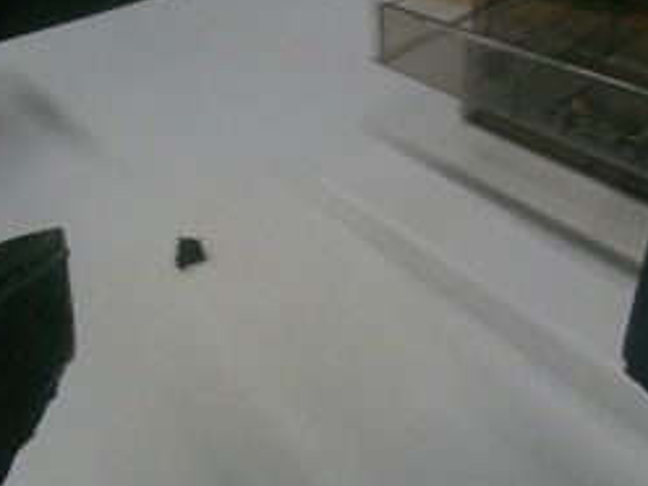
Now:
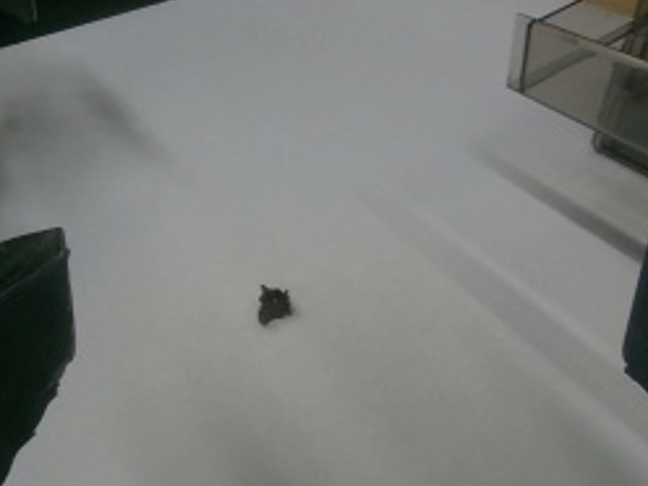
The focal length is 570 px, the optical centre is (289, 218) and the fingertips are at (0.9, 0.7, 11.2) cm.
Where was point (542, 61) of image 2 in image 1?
[399, 39]
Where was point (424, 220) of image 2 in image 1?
[322, 183]
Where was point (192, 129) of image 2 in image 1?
[119, 119]
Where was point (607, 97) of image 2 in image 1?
[467, 74]
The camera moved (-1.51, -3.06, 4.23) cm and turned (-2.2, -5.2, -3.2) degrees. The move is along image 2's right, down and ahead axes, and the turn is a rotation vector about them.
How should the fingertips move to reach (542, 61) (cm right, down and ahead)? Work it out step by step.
Match in image 1: (399, 39)
Lens distortion: small
With the camera's turn undone = (399, 39) rotated by (2.2, 5.2, 3.2) degrees = (466, 18)
Shift in x = 466 - 542 = -76 px
Pixels from centre = 466 - 289 = 177 px
Depth = (focal length * move right - pixels from centre * move ahead) / shift = (570 * (-1.51) - 177 * 4.23) / (-76) = (-860.7 - 748.71) / (-76) = -1609.41 / (-76) = 21.2 cm
Right of the camera = (x - centre x) * depth / focal length = (542 - 289) * 21.2 / 570 = 9.4 cm
Down from the camera = (y - centre y) * depth / focal length = (61 - 218) * 21.2 / 570 = -5.8 cm
Offset = (right, down, depth) - fingertips = (9.4, -5.8, 21.2) - (0.9, 0.7, 11.2) = (8.5, -6.5, 10.0) cm
Between the fingers? no
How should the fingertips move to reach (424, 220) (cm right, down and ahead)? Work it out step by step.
Match in image 1: (322, 183)
Lens distortion: small
With the camera's turn undone = (322, 183) rotated by (2.2, 5.2, 3.2) degrees = (377, 164)
Shift in y = 164 - 220 = -56 px
Pixels from centre = 164 - 218 = -54 px
Depth = (focal length * move down - pixels from centre * move ahead) / shift = (570 * (-3.06) - (-54) * 4.23) / (-56) = (-1744.2 - (-228.42)) / (-56) = -1515.78 / (-56) = 27.1 cm
Right of the camera = (x - centre x) * depth / focal length = (424 - 289) * 27.1 / 570 = 6.4 cm
Down from the camera = (y - centre y) * depth / focal length = (220 - 218) * 27.1 / 570 = 0.1 cm
Offset = (right, down, depth) - fingertips = (6.4, 0.1, 27.1) - (0.9, 0.7, 11.2) = (5.5, -0.6, 15.9) cm
Between the fingers? no
